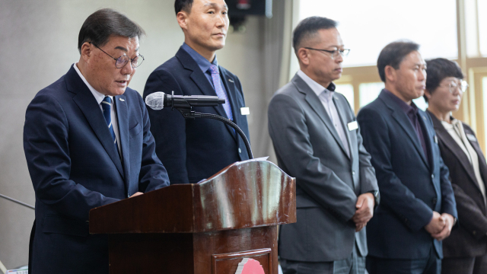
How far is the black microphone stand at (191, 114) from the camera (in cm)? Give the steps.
Edge pixels: (171, 95), (250, 145)
True size across the line of sight: about 29.2 cm
Apparent size = sqrt((250 - 171)^2 + (145 - 95)^2) = 93 px
Focal length: about 1170 px
Depth = focal length * true size / apparent size = 1170 * 29.2 / 93 = 367.4 cm
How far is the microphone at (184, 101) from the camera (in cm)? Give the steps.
Edge pixels: (144, 100), (225, 100)
True size across the line of sight: about 25.3 cm
Apparent size = 225 - 144 = 81 px
Depth = focal length * true size / apparent size = 1170 * 25.3 / 81 = 365.4 cm
